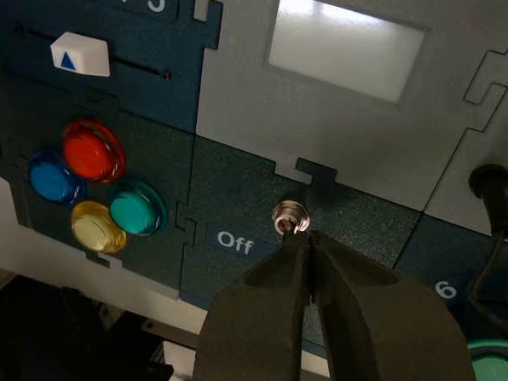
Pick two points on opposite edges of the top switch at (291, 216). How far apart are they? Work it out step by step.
True span ≈ 1.6 cm
Endpoints: (272, 218), (309, 215)
Span in pixels = √((309 - 272)² + (218 - 215)²) = 37 px
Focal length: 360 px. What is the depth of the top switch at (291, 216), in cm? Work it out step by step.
Depth = focal length × true span / span in pixels = 360 × 1.6 / 37 = 15.6 cm
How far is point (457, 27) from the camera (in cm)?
11.2
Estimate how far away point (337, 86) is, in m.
0.131
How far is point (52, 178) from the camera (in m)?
0.181
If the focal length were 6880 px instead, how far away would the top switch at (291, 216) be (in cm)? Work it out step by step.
Depth = focal length × true span / span in pixels = 6880 × 1.6 / 37 = 297.5 cm
